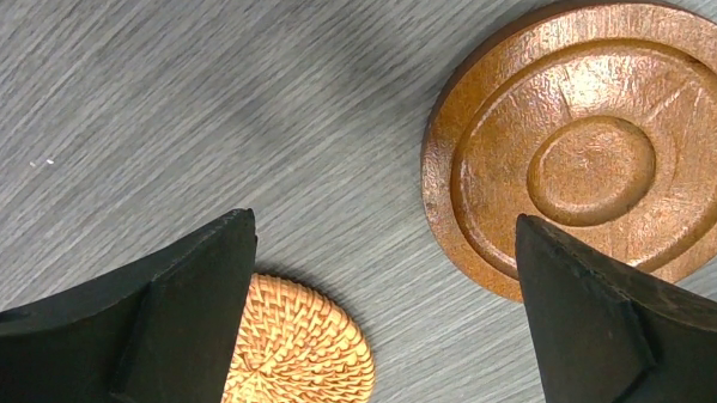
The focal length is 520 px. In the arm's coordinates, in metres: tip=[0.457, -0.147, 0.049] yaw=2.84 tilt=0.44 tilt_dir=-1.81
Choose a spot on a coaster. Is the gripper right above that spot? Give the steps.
Coaster: at (602, 146)
Going straight down, the gripper lands at: (387, 176)
Offset right in the image ≈ 0.068 m
Offset up in the image ≈ 0.013 m
Image right, in the arm's axes = (cos(yaw), sin(yaw)) = (cos(2.84), sin(2.84)) = (-0.955, 0.297)
Image up, in the arm's axes = (-sin(yaw), cos(yaw)) = (-0.297, -0.955)
Move = offset right · image right + offset up · image up = 0.068 · (-0.955, 0.297) + 0.013 · (-0.297, -0.955) = (-0.069, 0.008) m
New position = tip + move = (0.457, -0.147) + (-0.069, 0.008) = (0.388, -0.139) m
Distance to move = √((-0.069)² + 0.008²) = 0.069 m
Lined up (within 0.02 m)? 0.069 ≥ 0.02, so no
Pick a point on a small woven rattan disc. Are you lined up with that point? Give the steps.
Small woven rattan disc: at (297, 358)
Going straight down, the gripper lands at: (387, 176)
Offset right in the image ≈ -0.037 m
Offset up in the image ≈ -0.082 m
Image right, in the arm's axes = (cos(yaw), sin(yaw)) = (cos(2.84), sin(2.84)) = (-0.955, 0.297)
Image up, in the arm's axes = (-sin(yaw), cos(yaw)) = (-0.297, -0.955)
Move = offset right · image right + offset up · image up = -0.037 · (-0.955, 0.297) + (-0.082) · (-0.297, -0.955) = (0.060, 0.067) m
New position = tip + move = (0.457, -0.147) + (0.060, 0.067) = (0.517, -0.080) m
Distance to move = √(0.060² + 0.067²) = 0.090 m
Lined up (within 0.02 m)? 0.090 ≥ 0.02, so no
